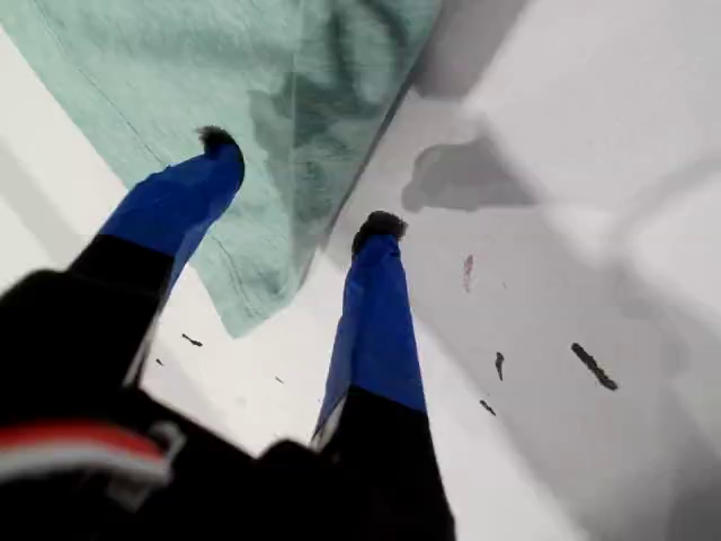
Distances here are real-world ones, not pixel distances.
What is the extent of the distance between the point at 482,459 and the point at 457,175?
0.11m

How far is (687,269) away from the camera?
129mm

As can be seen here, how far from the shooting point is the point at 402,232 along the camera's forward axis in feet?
0.53

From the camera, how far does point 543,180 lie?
134mm

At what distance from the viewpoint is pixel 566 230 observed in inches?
5.41

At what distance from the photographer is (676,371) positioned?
0.15 metres

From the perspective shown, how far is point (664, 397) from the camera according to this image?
0.496 ft

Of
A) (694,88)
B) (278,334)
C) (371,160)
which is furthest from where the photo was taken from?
(278,334)

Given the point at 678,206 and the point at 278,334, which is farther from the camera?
the point at 278,334

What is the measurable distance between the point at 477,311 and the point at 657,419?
57 mm

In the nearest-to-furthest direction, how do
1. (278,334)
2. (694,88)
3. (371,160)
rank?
(694,88), (371,160), (278,334)

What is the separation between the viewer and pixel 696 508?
0.17 m

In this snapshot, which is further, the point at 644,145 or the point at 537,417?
the point at 537,417

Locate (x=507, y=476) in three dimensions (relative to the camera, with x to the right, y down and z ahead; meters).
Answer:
(0.052, 0.071, 0.193)

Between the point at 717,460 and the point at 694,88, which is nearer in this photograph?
the point at 694,88

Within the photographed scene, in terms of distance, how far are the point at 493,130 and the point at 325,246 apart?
69 mm

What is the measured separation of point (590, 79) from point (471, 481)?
0.478 feet

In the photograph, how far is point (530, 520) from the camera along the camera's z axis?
198 mm

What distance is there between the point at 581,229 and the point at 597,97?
0.104 feet

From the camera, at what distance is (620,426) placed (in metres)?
0.16

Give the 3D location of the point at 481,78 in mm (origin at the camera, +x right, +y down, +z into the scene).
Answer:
(29, -45, 129)

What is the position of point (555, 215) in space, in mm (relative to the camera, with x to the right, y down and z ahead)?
(49, -14, 137)
